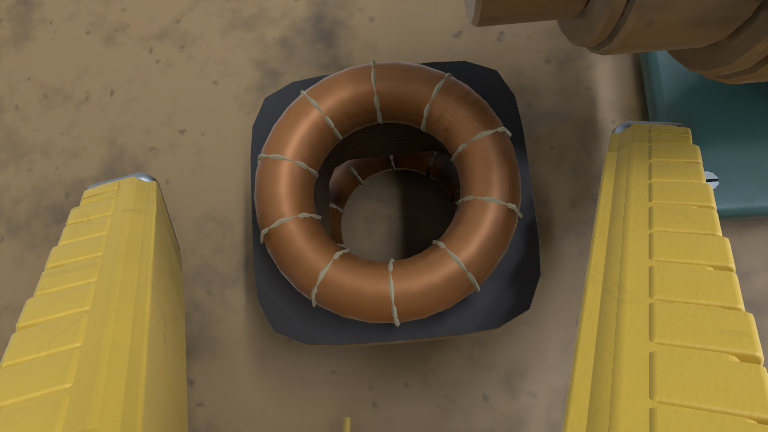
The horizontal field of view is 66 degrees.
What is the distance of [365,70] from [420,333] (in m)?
0.077

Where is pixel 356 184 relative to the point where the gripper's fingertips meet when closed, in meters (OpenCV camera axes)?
(-0.010, -0.005, 0.054)

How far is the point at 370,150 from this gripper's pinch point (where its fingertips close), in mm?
44

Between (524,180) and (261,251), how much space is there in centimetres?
8.3

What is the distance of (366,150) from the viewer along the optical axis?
0.209m

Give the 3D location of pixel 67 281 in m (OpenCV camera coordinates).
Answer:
(-0.060, 0.012, 0.112)

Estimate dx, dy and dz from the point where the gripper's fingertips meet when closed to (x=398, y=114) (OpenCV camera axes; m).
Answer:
(0.005, -0.023, 0.006)

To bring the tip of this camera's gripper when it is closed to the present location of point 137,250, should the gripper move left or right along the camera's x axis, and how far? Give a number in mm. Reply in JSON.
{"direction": "left", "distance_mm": 52}

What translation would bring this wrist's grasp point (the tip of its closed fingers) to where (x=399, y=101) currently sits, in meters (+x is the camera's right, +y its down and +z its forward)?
(0.005, -0.026, 0.002)

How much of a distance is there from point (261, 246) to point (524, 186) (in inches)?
3.22

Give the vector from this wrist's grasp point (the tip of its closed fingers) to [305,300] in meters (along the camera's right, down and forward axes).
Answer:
(-0.023, 0.032, 0.009)

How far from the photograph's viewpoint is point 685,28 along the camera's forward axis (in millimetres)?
108

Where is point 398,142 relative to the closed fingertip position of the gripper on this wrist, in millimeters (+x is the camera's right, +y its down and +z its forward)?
(5, -19, 35)

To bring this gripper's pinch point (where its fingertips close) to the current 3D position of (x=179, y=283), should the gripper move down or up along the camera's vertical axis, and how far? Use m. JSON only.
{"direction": "down", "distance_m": 0.024}

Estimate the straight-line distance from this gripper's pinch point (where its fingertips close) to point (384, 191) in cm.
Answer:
6.6

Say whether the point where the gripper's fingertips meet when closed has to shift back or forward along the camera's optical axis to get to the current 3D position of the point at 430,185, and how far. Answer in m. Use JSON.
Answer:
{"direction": "forward", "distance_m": 0.064}

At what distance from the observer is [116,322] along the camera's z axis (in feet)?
0.329

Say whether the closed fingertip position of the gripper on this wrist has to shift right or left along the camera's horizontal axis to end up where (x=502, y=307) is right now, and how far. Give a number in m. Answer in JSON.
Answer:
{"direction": "right", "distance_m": 0.034}

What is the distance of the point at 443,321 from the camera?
171 mm

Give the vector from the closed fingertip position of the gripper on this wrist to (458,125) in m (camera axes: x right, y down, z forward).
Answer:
(0.021, -0.019, -0.004)
